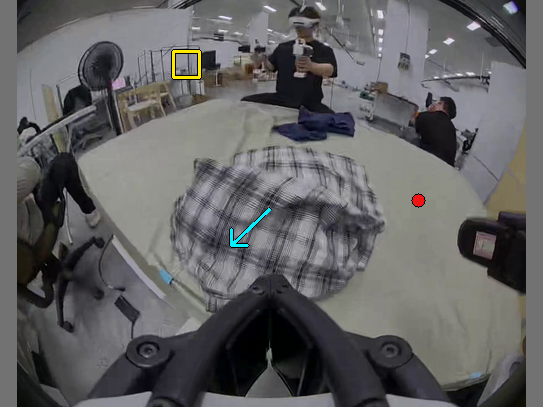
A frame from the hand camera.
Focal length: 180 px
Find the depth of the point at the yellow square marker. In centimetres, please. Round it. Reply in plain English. That's 329 cm.
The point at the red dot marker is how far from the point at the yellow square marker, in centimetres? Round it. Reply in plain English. About 536 cm, straight-line.
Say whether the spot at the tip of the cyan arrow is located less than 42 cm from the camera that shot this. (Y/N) Y
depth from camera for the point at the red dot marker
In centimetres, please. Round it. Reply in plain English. Roughly 42 cm.
